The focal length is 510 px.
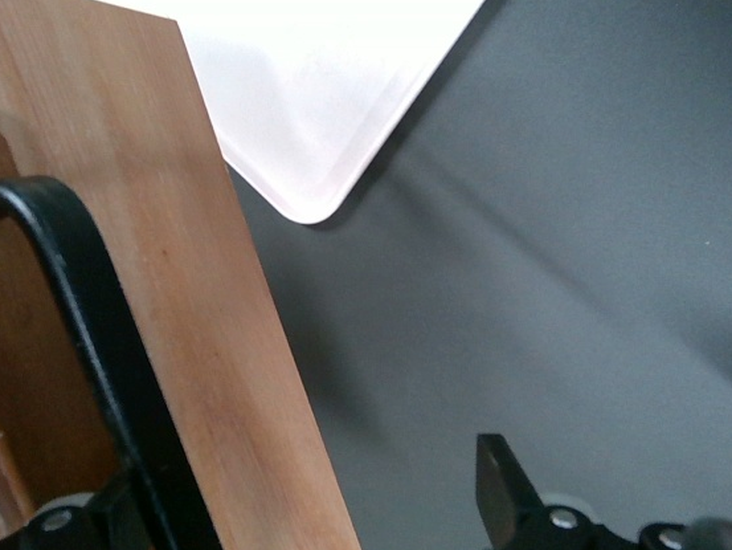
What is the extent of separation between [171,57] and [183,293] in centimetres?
9.2

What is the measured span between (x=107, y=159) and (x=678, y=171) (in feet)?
0.927

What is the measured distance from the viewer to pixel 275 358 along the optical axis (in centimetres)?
20.1

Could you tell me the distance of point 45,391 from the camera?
0.123 metres

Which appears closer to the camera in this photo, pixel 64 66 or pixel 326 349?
pixel 64 66

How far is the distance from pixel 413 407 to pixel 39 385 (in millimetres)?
301

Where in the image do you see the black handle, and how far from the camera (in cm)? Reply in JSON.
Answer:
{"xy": [95, 334], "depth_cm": 10.3}

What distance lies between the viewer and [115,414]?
105 mm

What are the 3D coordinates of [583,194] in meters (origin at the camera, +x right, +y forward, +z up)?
(0.128, 0.304, 0.048)

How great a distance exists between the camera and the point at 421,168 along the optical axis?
0.335 m

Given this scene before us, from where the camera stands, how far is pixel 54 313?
0.129 meters

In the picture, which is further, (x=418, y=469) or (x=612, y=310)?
(x=418, y=469)

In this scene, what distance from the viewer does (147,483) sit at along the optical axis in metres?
0.109

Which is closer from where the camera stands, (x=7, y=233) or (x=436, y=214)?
(x=7, y=233)

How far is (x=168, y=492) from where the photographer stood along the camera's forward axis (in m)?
0.113

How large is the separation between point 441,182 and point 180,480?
0.850ft

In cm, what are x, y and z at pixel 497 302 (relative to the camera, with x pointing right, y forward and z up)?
(8.7, 34.3, -1.8)

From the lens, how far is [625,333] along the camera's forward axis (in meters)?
0.316
